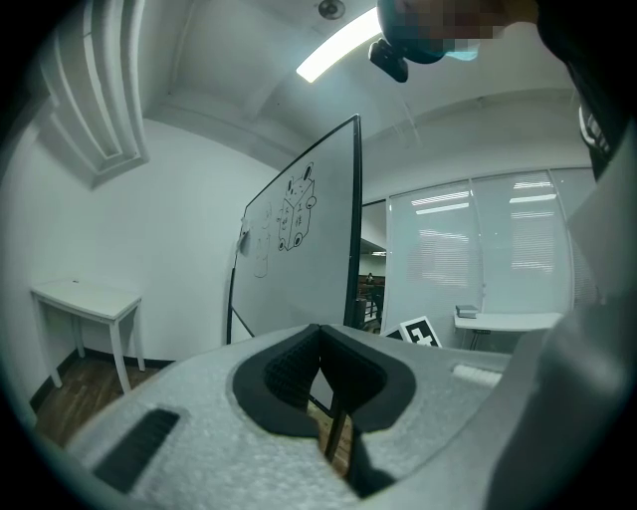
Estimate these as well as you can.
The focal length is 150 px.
In the depth comparison of the point at (307,313) and the point at (234,321), the closer one is the point at (307,313).
The vector from the point at (410,177) to the point at (307,313) has a length of 232 cm.
As the crow flies, the point at (205,136) to the point at (287,269) is 207 cm.
The point at (410,177) has a depth from the camera of 182 cm.
The z-distance from the camera to the point at (204,269) is 132 cm.
Of the point at (405,199) and the point at (205,136), the shallower in depth is the point at (205,136).
From where the picture was taken, the point at (287,269) is about 54 cm away.
